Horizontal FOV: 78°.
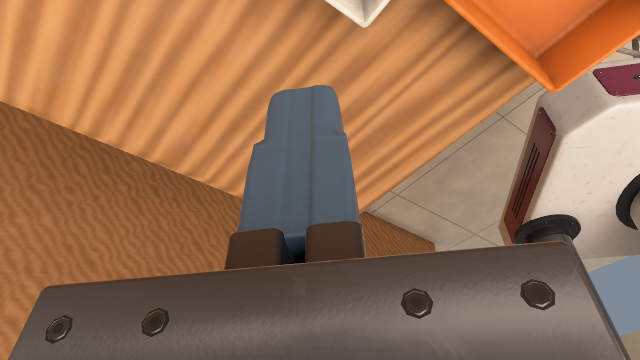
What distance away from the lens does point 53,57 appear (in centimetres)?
30.4

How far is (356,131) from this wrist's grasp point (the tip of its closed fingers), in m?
0.236

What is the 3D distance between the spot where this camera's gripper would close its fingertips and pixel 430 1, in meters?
0.195

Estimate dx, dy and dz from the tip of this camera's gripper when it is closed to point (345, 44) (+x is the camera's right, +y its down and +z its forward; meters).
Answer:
(0.022, -0.086, 0.166)

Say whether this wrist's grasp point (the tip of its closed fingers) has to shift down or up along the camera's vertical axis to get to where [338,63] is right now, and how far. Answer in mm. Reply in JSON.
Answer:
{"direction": "up", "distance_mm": 76}

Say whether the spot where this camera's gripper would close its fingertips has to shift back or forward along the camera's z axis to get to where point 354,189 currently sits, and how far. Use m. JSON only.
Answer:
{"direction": "back", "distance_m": 0.038}

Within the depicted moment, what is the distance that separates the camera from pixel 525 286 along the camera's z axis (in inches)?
2.36

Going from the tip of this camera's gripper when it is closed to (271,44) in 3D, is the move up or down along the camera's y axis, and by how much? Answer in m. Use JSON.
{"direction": "up", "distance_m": 0.086}

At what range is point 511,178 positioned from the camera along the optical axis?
1.546 meters

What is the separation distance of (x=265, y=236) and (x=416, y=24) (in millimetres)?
252

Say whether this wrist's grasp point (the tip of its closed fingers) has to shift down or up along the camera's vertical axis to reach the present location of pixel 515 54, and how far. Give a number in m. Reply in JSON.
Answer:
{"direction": "up", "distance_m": 0.066}

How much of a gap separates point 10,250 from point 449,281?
105.8 cm

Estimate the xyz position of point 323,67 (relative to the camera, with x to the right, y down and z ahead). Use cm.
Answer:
(0.3, -8.9, 31.2)

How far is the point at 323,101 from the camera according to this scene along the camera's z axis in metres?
0.109

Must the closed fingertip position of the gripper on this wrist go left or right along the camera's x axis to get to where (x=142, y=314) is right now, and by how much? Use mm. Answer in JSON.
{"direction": "left", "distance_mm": 28}

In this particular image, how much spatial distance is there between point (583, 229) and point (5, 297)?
41.87 inches

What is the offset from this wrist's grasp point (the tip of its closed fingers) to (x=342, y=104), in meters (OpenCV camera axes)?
(0.022, -0.049, 0.208)

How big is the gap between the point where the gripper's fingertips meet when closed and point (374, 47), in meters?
0.193

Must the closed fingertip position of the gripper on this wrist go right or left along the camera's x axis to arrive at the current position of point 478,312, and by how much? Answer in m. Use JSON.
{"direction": "right", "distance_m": 0.026}

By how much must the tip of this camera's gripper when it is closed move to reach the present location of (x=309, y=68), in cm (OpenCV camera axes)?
(-0.6, -7.3, 18.2)
